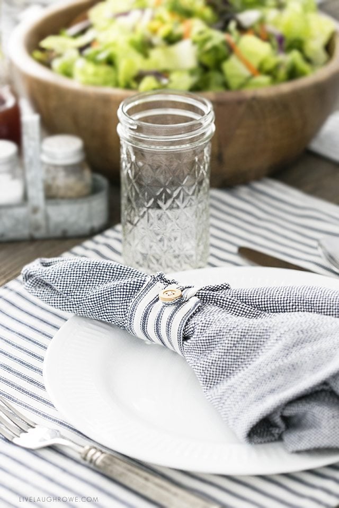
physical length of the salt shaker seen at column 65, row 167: 2.2 inches
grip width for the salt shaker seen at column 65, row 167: 1.5 inches
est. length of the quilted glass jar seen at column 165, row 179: 5.5 inches
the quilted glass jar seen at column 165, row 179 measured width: 2.6 inches
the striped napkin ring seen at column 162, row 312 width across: 1.7 inches
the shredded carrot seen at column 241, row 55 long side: 1.8 inches
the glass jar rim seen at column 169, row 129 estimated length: 2.8 inches
